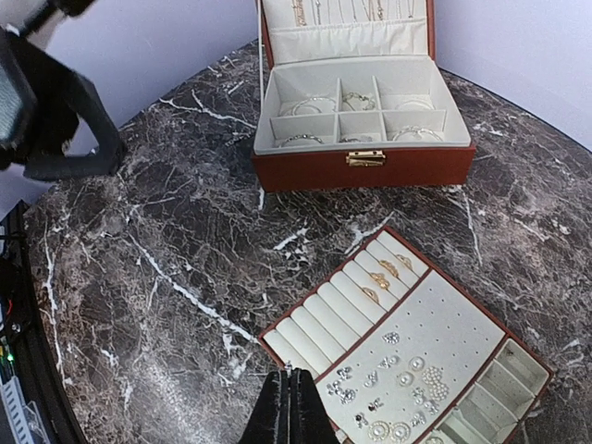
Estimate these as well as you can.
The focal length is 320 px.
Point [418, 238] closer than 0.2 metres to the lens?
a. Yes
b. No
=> b
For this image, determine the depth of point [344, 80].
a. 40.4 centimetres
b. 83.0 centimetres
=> a
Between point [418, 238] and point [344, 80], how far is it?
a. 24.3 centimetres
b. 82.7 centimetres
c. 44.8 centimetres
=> a
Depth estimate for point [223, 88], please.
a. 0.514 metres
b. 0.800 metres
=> a
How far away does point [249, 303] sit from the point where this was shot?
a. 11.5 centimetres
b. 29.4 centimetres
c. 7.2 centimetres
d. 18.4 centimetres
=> b
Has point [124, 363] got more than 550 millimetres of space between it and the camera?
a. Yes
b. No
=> b
